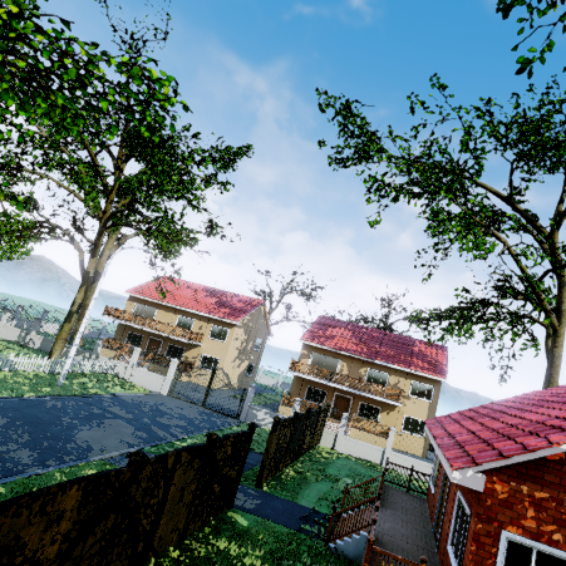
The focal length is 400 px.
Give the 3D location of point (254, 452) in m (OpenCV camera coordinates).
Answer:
(-1.31, 8.52, 20.80)

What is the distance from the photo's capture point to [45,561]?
628 cm

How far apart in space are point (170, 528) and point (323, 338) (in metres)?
29.6

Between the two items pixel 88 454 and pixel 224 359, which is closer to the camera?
pixel 88 454

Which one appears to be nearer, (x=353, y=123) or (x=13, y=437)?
(x=13, y=437)

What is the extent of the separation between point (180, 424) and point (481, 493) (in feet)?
58.5

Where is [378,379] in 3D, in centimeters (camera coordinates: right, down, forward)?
(879, 866, 3580)

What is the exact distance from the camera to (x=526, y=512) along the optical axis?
7.69 meters

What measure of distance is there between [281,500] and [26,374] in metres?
17.2

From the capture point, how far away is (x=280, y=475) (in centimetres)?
1779

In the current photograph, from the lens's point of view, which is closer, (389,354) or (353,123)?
(353,123)

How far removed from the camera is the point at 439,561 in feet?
35.3

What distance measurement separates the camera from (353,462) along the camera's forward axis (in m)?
23.9

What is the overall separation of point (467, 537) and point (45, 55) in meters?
10.6

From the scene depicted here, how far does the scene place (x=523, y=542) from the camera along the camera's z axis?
7.58 m

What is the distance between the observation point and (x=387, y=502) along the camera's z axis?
586 inches

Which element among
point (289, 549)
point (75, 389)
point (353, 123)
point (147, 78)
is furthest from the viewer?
point (353, 123)

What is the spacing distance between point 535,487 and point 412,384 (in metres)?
28.3

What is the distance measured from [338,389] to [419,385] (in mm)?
7262

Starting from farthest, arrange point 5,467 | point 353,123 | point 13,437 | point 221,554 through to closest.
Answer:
point 353,123 > point 13,437 > point 5,467 > point 221,554

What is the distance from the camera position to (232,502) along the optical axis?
42.8 feet

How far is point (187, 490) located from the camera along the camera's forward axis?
395 inches

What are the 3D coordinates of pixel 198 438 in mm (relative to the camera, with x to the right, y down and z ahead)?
(-4026, 7700, 20718)
